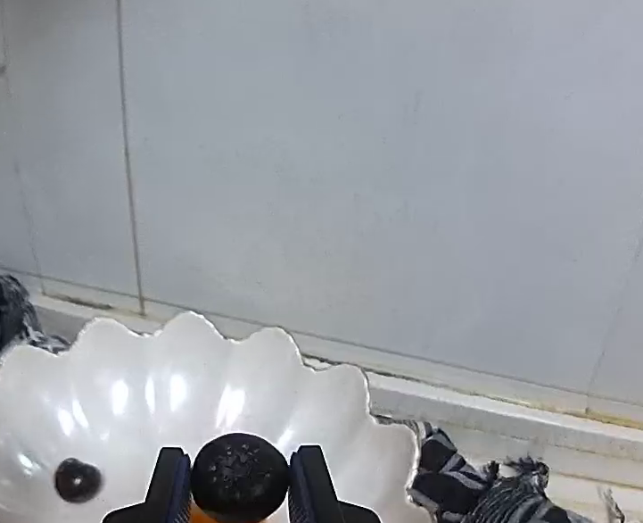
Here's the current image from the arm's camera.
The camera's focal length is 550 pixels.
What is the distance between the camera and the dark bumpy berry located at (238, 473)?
I'd say 11.7 centimeters.

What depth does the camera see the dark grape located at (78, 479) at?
About 28.2 centimeters from the camera.

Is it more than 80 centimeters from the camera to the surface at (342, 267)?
no

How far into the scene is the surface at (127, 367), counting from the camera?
The depth is 35.1 centimeters.

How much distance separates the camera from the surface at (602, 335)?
Estimated at 32.3 centimeters.

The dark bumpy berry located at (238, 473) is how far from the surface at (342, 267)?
About 24.3 centimeters apart.

